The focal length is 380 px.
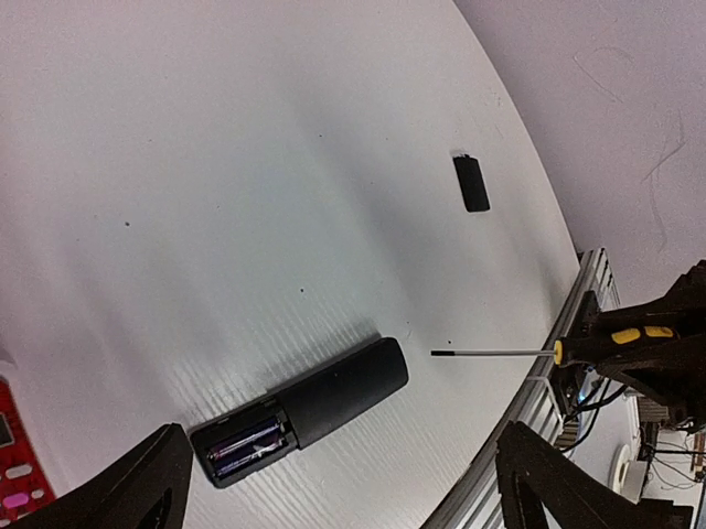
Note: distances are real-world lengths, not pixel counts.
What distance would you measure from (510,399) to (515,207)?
220mm

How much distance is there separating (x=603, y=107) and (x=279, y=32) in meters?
0.452

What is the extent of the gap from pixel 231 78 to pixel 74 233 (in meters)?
0.145

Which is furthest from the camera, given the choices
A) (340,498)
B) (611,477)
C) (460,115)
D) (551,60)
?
(611,477)

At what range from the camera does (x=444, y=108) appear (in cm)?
36.7

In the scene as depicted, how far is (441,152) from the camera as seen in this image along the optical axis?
0.347 metres

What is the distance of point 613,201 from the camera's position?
1.552 ft

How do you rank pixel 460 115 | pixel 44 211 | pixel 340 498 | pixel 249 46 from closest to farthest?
pixel 44 211 → pixel 340 498 → pixel 249 46 → pixel 460 115

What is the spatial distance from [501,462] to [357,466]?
0.171 m

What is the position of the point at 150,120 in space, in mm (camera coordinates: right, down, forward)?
(-116, -83, 197)

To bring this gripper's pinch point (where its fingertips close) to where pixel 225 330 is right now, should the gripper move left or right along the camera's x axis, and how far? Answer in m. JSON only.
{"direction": "left", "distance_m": 0.066}

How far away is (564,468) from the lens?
6.4cm

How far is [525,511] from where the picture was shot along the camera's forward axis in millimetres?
75

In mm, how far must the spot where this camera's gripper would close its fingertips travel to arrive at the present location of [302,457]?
144

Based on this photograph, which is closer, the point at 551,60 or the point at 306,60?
the point at 306,60

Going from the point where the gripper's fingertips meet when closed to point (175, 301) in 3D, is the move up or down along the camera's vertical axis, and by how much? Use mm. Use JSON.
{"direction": "up", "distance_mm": 29}

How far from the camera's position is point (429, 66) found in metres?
0.370

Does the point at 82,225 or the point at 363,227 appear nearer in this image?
the point at 82,225

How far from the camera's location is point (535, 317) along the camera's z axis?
40.1 centimetres

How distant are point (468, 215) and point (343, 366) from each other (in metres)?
0.204

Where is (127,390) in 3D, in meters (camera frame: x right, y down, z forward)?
(-0.112, 0.069, 0.166)

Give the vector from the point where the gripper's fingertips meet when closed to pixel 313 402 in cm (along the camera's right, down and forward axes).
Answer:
(-1.7, 3.3, 11.8)

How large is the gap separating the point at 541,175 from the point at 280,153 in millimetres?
403

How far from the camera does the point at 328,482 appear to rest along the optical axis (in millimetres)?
220

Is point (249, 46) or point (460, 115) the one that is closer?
point (249, 46)

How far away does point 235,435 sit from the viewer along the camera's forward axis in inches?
7.17

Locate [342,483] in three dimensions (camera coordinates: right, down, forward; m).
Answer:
(0.000, 0.153, 0.225)
